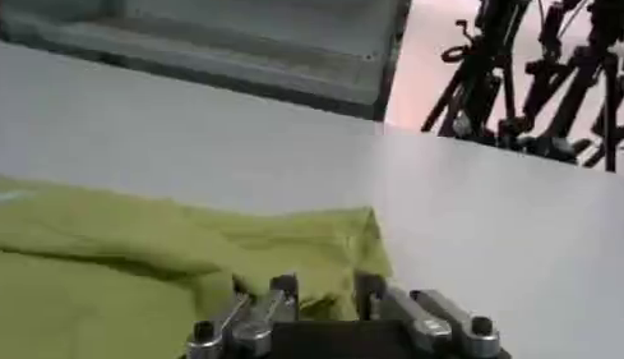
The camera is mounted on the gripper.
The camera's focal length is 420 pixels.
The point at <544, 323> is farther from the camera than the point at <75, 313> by 44 mm.
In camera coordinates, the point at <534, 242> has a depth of 367 mm.
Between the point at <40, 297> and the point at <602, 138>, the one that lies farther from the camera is the point at <602, 138>.
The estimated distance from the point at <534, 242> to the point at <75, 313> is 354 mm.
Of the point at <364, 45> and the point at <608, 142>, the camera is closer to the point at <608, 142>.
